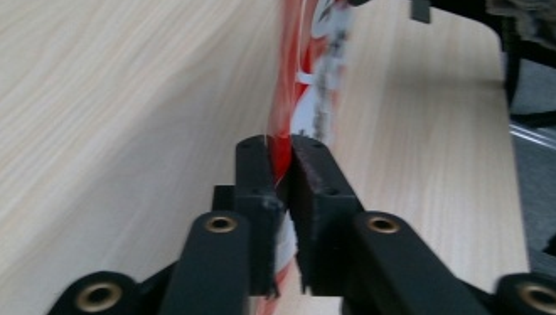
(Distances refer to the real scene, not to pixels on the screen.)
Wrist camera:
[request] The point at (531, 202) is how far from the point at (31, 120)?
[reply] Approx. 1.256 m.
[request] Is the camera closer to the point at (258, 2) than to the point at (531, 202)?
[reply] Yes.
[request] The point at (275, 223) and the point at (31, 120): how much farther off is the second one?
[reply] Approx. 0.142 m.
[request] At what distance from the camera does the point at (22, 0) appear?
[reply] Approx. 0.287 m.
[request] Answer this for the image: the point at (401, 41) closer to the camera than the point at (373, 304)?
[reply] No.
